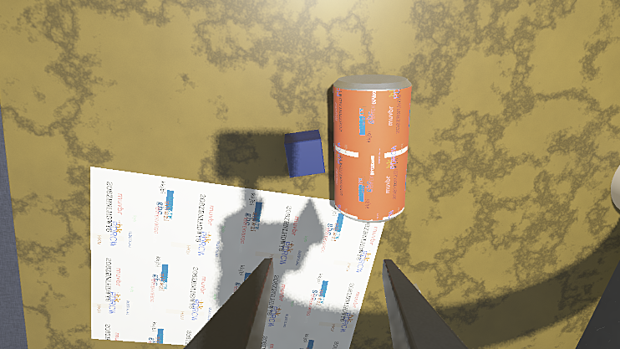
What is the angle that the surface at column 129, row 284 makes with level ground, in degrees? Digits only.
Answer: 0
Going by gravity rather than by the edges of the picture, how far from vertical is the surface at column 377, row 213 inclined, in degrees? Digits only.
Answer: 90
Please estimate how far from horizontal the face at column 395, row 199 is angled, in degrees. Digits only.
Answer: 32
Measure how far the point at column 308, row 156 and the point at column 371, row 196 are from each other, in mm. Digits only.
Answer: 66
